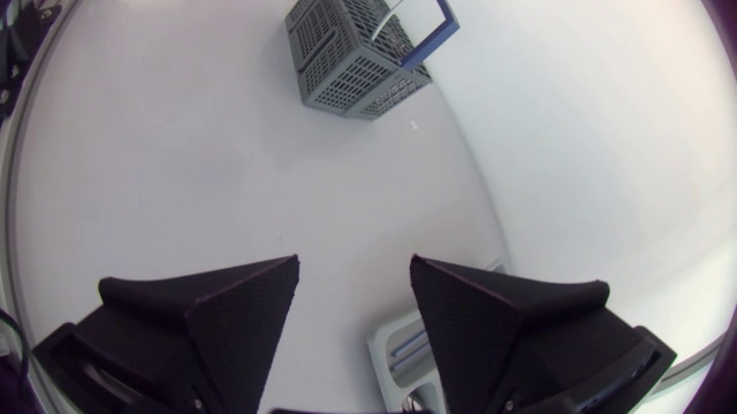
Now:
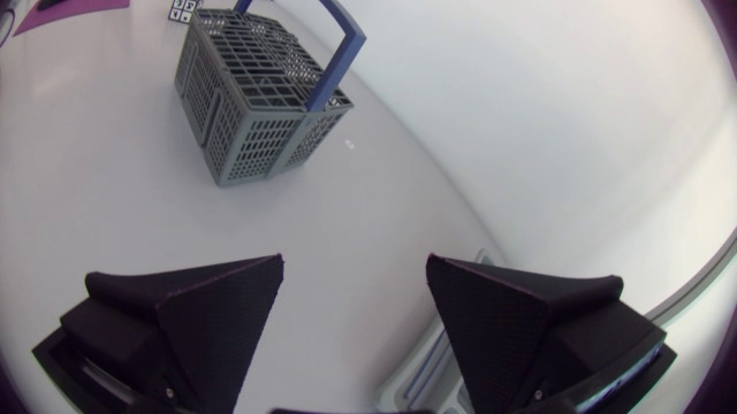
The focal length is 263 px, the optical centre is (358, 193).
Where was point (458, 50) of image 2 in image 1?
[529, 81]
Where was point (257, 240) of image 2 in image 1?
[321, 155]
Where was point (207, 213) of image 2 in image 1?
[288, 118]
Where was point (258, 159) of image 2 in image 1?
[346, 93]
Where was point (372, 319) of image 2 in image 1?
[391, 266]
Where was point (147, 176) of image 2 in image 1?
[247, 72]
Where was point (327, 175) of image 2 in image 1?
[390, 138]
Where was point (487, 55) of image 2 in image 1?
[552, 93]
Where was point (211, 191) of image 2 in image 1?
[297, 108]
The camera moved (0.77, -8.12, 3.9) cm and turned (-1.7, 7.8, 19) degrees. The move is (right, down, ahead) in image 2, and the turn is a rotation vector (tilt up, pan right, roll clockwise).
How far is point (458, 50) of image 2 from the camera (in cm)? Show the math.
Match in image 1: (529, 81)
Lens distortion: too large to triangulate
Depth ~ 54.9 cm
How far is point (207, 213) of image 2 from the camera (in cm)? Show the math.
Match in image 1: (288, 118)
Lens distortion: too large to triangulate
Depth ~ 24.3 cm
